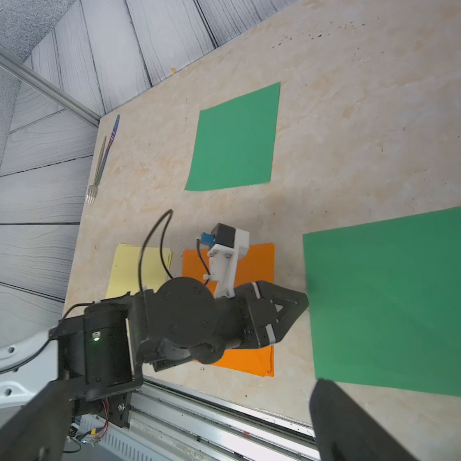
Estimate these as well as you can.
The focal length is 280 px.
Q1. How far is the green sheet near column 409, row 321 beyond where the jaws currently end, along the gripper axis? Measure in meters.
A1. ~0.180 m

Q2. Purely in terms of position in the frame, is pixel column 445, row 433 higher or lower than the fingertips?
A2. lower

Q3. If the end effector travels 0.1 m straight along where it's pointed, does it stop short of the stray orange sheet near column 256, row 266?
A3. yes

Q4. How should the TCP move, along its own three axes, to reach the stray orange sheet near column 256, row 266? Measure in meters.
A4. 0.100 m to the right, 0.169 m down, 0.313 m forward

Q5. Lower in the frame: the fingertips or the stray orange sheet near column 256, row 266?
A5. the fingertips

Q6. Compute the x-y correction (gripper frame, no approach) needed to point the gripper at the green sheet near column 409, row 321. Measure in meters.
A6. 0.250 m to the right, 0.147 m down

